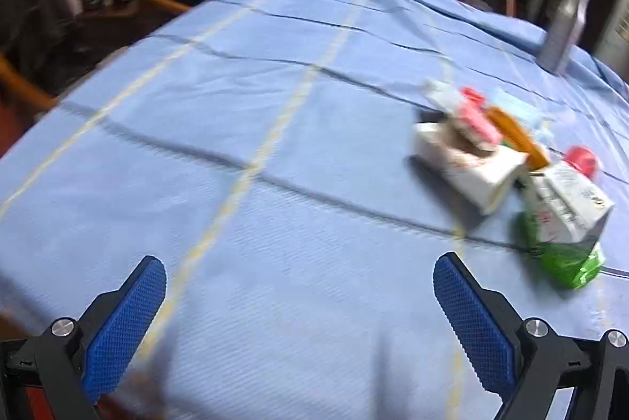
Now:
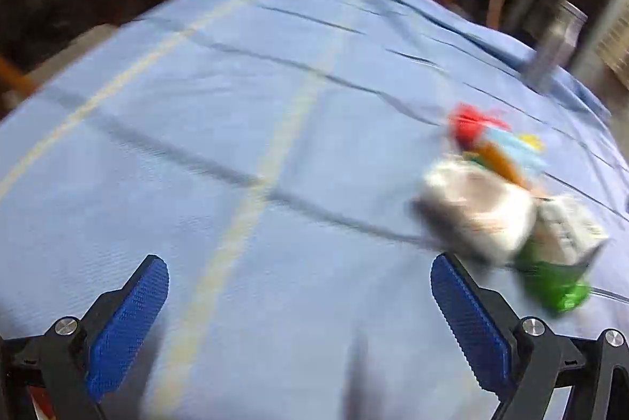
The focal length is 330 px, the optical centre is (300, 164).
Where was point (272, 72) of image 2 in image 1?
[273, 72]
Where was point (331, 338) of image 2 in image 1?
[313, 317]
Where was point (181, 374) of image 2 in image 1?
[164, 345]
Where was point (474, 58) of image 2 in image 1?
[487, 46]
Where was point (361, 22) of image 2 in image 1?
[367, 19]
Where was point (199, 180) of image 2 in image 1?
[196, 172]
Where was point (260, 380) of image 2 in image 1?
[237, 354]
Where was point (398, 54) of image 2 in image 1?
[403, 47]
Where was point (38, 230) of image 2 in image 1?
[52, 222]
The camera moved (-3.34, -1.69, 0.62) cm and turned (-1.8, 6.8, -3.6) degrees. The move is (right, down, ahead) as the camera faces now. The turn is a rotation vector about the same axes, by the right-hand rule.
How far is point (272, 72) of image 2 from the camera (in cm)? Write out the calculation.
In image 1: (273, 72)
Lens distortion: small
Corrected for the turn = (273, 72) rotated by (1.8, -6.8, 3.6) degrees = (239, 56)
Parallax in x = 239 - 272 = -33 px
Pixels from centre = 239 - 300 = -61 px
Depth = (focal length · move right - pixels from centre · move ahead) / parallax = (330 · (-3.34) - (-61) · 0.62) / (-33) = (-1102.2 - (-37.82)) / (-33) = -1064.38 / (-33) = 32.3 cm
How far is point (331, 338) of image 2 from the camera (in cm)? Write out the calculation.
In image 1: (313, 317)
Lens distortion: too large to triangulate
Depth ≈ 15.5 cm
